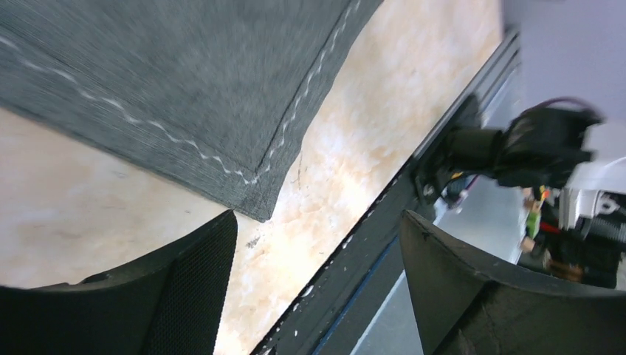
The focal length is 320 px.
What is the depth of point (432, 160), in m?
0.407
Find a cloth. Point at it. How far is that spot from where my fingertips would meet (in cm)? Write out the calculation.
Where the fingertips would meet: pixel (318, 219), depth ≈ 14.9 cm
Cloth: pixel (185, 83), depth ≈ 19.2 cm
Ahead = object depth − fingertip depth = 19.2 − 14.9 = 4.3 cm
Right of the fingertips ≈ -8.0 cm
Down from the fingertips ≈ -7.6 cm
Straight-line distance = √(ahead² + right² + down²) = √(4.3² + (-8.0)² + (-7.6)²) = 11.8 cm
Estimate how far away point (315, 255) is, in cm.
29.8
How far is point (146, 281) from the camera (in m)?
0.072
